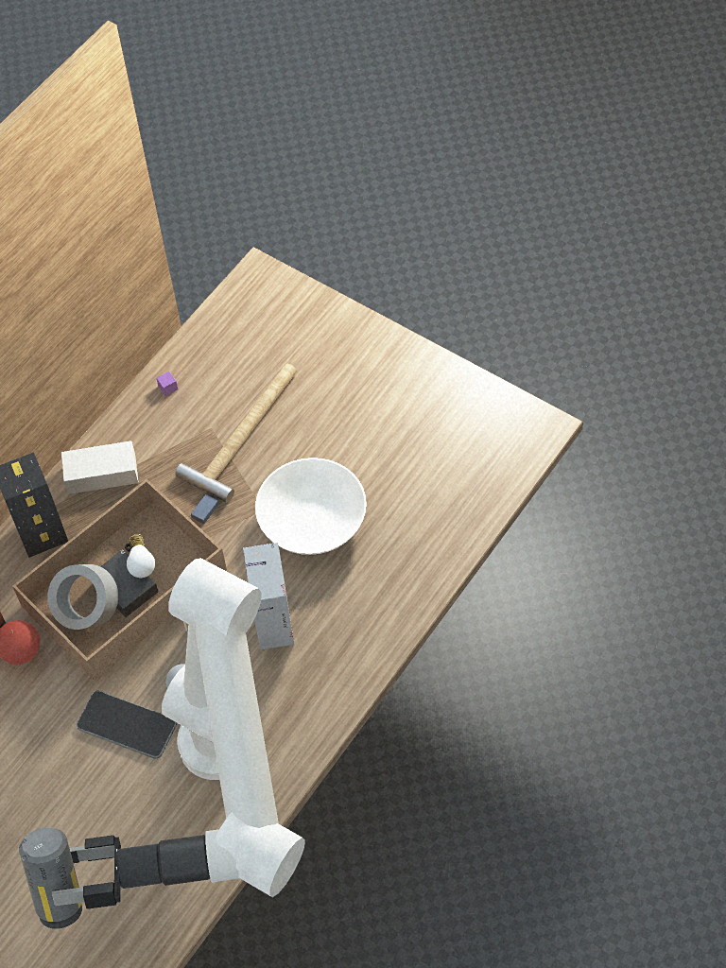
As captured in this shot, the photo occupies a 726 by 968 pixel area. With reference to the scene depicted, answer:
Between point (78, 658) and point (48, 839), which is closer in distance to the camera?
point (48, 839)

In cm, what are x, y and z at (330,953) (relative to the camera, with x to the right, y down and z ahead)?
(-6.2, 89.2, 332.2)

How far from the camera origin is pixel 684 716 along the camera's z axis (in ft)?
11.636

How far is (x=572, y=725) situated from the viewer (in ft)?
11.633

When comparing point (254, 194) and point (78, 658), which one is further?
point (254, 194)

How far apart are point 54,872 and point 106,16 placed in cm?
286.2

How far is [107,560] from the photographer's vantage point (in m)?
3.069

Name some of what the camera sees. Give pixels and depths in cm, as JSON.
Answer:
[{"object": "box", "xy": [99, 467], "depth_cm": 312.1}, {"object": "bulb", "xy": [139, 558], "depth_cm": 297.7}]

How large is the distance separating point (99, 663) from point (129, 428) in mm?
496

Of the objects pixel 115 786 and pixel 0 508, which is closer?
pixel 115 786

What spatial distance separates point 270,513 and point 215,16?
6.695 ft

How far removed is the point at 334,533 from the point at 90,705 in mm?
518

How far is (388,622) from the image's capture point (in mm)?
2987

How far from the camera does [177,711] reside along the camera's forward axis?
2.709 metres

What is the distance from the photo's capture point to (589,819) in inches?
135.47

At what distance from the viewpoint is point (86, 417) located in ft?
12.309

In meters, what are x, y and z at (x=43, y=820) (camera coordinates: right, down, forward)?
(-0.517, 0.543, 2.826)

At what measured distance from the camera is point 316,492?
3.121 metres
